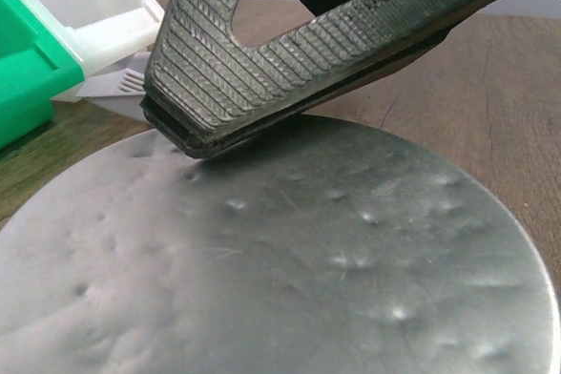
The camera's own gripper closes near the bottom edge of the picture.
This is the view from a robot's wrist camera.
Q: What's the distance from the claw tips to the round silver lid at (x=318, y=285)?
A: about 2 inches
